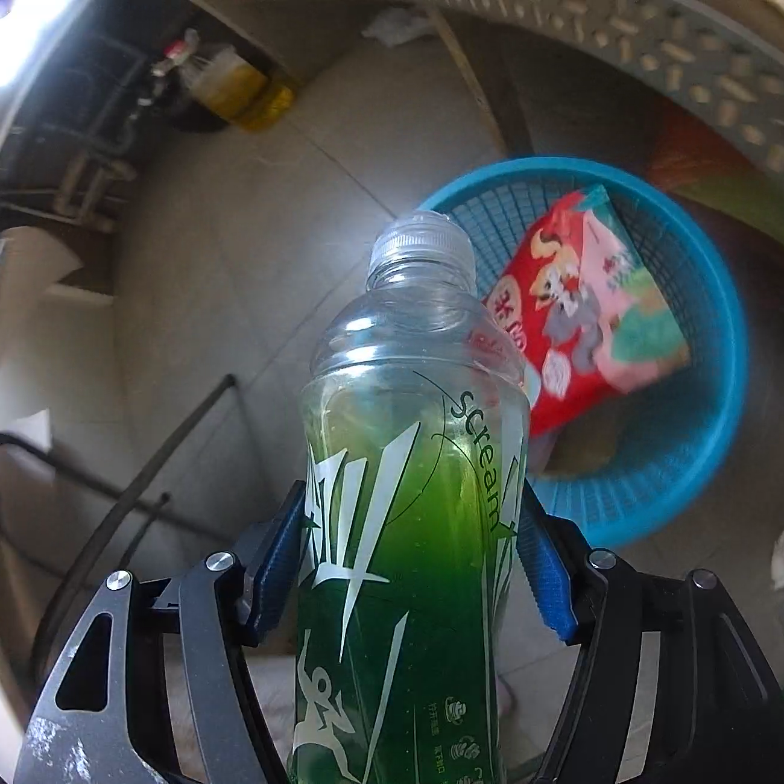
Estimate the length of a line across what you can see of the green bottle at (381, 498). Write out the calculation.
Real size ≈ 5.6 cm
Edge pixels: (306, 496), (520, 502)
Apparent size = √((520 − 306)² + (502 − 496)²) = 214 px
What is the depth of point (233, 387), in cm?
58.0
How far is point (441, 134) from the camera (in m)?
0.461
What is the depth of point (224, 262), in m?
0.628
